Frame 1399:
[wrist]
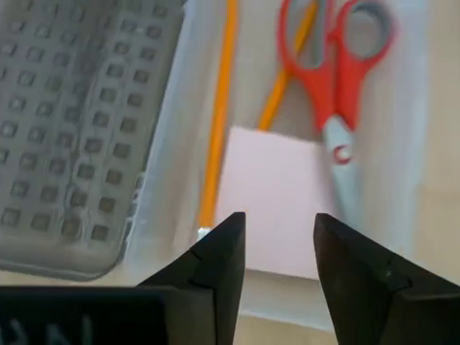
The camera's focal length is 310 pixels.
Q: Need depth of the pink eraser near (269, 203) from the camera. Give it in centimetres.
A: 16.7
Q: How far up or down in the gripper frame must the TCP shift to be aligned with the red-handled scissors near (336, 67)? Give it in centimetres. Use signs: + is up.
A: +5.3
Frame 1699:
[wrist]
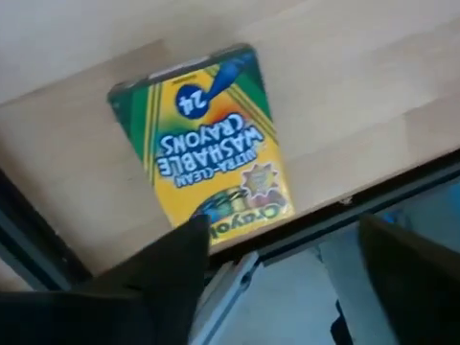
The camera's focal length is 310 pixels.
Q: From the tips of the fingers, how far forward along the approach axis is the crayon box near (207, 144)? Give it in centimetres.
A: 6.0
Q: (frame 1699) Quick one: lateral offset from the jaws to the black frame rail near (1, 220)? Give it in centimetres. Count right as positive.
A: -15.0
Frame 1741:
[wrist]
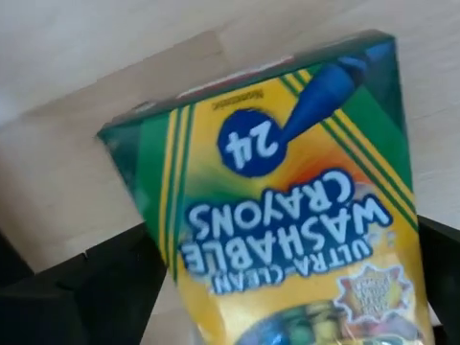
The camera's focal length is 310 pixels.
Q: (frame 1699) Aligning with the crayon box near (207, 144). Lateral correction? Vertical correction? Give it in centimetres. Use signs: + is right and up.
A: -3.4, +1.6
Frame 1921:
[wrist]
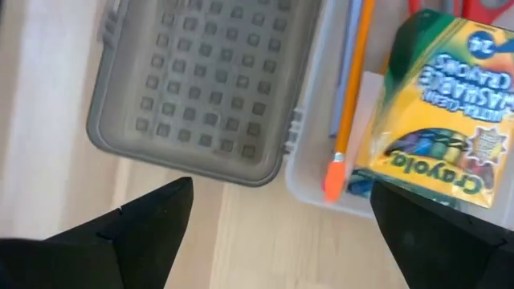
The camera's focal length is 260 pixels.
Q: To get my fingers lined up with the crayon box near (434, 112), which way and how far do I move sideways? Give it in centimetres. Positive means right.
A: +8.5
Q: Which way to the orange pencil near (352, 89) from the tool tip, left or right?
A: right
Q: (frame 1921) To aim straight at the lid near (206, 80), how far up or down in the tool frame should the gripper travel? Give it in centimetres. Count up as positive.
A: +3.5
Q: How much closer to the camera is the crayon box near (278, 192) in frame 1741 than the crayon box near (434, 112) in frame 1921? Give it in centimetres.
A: 6.2
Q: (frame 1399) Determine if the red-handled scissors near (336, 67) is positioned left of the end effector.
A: no
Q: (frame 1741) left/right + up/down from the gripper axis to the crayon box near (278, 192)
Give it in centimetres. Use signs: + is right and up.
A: -0.4, +2.5
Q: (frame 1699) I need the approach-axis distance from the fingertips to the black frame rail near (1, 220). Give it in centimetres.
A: 5.4
